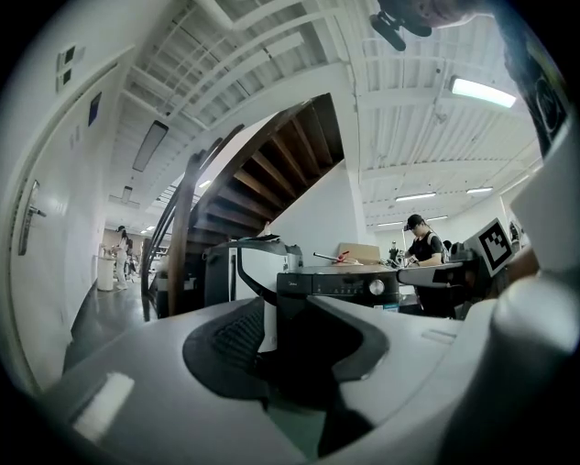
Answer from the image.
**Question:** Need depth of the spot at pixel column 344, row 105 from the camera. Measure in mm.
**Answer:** 1088 mm

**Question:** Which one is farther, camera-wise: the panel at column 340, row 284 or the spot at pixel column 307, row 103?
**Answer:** the spot at pixel column 307, row 103

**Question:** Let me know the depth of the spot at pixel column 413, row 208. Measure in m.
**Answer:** 3.887 m

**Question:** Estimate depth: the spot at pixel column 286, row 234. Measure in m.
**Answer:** 2.380 m

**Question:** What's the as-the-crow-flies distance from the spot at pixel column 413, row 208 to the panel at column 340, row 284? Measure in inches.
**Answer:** 211.8 in

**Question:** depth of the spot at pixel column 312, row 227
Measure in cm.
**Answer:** 225.0 cm

